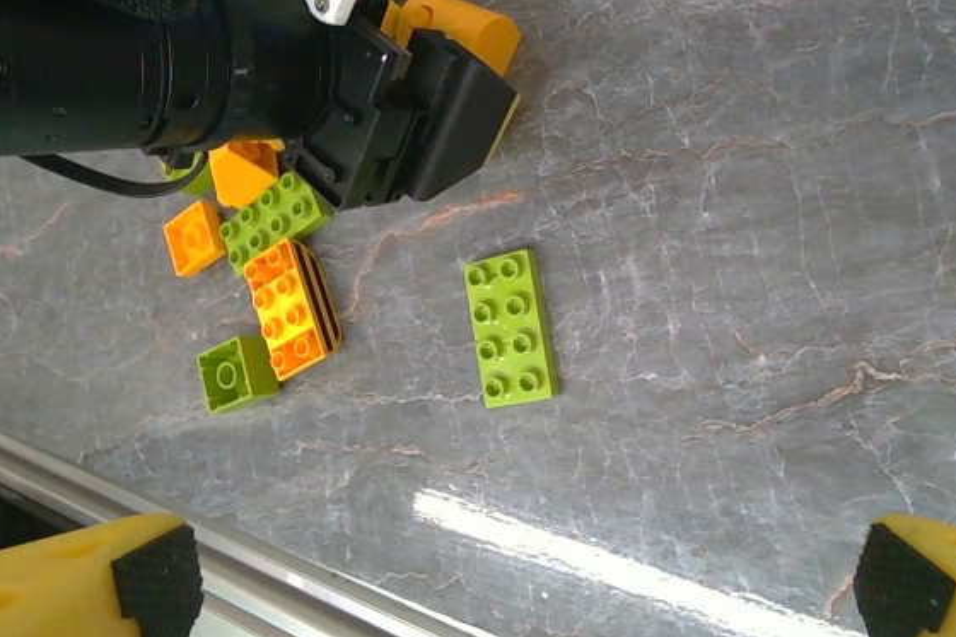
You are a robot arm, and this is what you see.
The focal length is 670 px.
Relative to the gripper's fingertips, the more distant of the lime flat lego located at x=512, y=327 and the dark-striped orange lego located at x=287, y=308 is the dark-striped orange lego.
Carrying the small lime lego located at x=236, y=371 to the lime flat lego located at x=512, y=327 means a horizontal move to the right in the frame.
